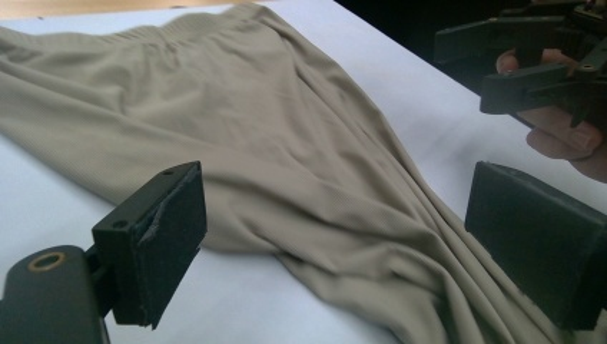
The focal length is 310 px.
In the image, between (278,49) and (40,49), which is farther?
(278,49)

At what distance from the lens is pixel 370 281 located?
0.19 metres

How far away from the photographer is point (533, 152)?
0.36m

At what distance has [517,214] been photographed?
80 millimetres

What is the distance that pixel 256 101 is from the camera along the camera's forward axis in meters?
0.26

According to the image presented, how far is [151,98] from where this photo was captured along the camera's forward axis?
0.23m

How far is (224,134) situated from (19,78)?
0.13 meters

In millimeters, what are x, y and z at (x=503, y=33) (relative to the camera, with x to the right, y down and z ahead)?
(157, -109, 243)

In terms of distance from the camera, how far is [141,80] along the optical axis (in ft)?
0.77

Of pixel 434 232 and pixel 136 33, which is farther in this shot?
pixel 136 33

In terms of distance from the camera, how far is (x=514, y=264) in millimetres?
81

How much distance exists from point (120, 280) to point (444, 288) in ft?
0.65

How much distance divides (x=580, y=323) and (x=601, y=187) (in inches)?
16.04

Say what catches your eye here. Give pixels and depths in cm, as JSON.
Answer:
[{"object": "trousers", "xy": [287, 165], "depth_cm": 22.7}]

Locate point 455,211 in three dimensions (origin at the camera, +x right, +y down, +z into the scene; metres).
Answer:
(0.125, 0.032, 0.254)

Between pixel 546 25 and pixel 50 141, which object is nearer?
pixel 50 141

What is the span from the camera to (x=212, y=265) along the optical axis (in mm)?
162

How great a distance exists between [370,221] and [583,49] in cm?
18.9
